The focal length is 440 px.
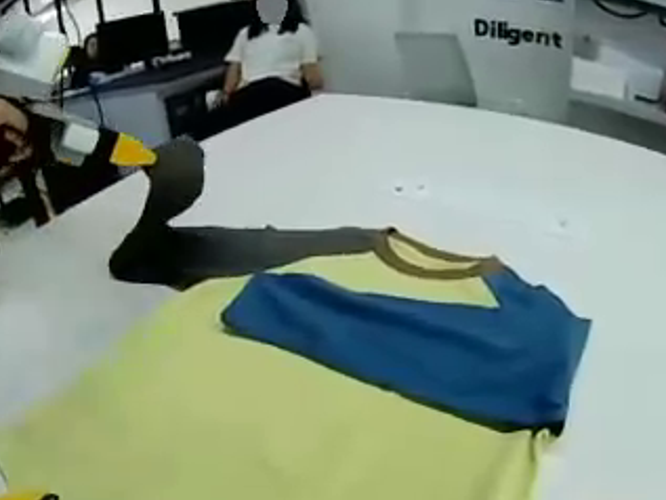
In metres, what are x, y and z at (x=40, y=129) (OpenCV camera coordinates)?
(-0.240, -0.110, 0.305)

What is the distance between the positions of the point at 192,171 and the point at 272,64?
1.991m

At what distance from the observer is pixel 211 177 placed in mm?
698

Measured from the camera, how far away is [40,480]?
231 millimetres

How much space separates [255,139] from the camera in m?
0.871

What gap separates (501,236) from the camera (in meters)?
0.492

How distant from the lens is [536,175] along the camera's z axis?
0.660m

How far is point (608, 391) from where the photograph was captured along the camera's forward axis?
0.935 ft

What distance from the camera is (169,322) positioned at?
379 millimetres

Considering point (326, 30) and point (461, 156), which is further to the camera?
point (326, 30)

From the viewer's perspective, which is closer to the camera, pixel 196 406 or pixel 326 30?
pixel 196 406

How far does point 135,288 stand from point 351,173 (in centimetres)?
37.1

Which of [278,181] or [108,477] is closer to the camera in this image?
[108,477]

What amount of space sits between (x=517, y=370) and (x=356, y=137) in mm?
622

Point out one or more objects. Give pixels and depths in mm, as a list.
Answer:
- grey sleeve (236, 246): 488 mm
- blue sleeve (414, 343): 337 mm

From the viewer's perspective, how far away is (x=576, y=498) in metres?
0.214

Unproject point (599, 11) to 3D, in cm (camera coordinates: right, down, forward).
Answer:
(149.5, -138.1, 189.7)

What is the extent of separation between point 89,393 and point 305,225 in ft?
1.019
